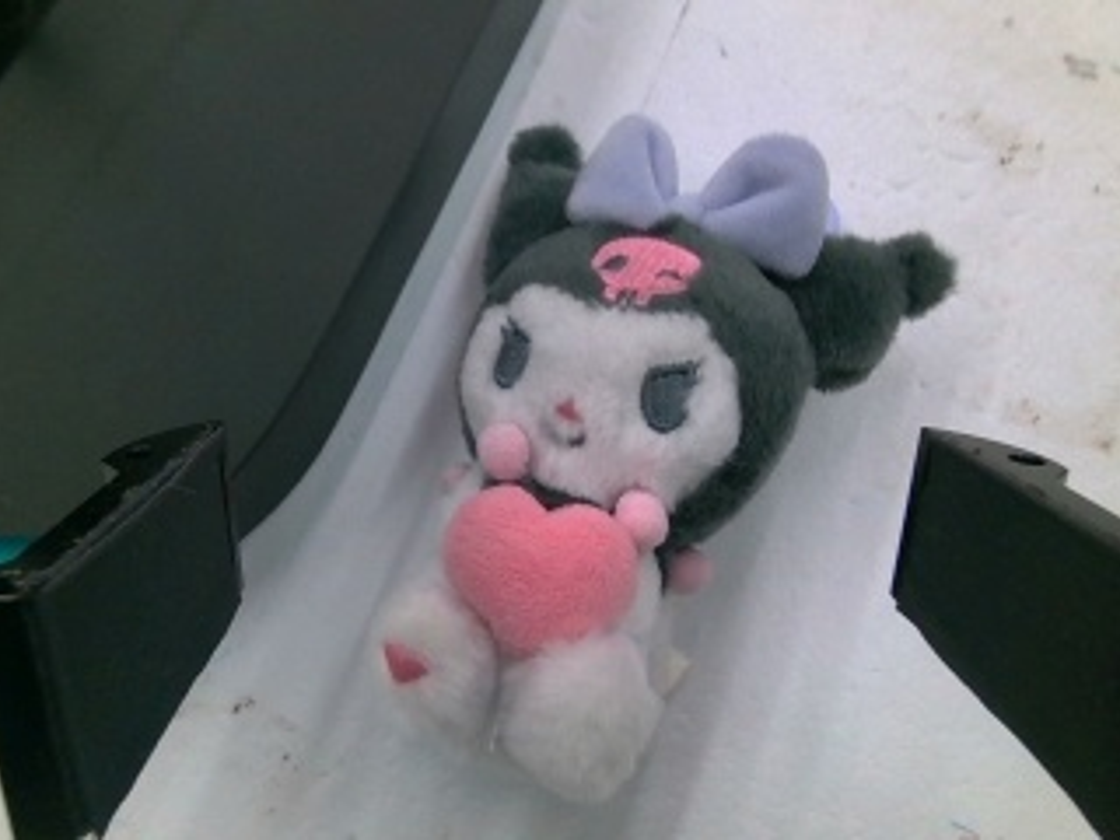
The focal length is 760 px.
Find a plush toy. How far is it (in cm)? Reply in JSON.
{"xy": [684, 306], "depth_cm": 12.2}
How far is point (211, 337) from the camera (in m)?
0.18
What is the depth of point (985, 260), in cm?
17.9
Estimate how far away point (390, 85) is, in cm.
20.0
